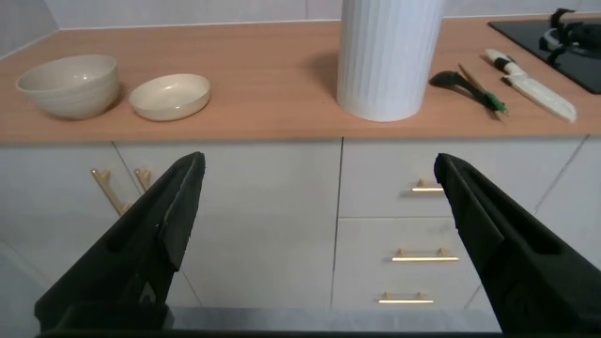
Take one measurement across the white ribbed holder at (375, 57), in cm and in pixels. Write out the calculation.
True size ~ 13.1 cm
Endpoints: (339, 55), (430, 61)
Apparent size = sqrt((430 - 339)**2 + (61 - 55)**2) = 91 px
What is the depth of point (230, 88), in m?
0.577
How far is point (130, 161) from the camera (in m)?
0.536
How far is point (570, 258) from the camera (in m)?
0.075
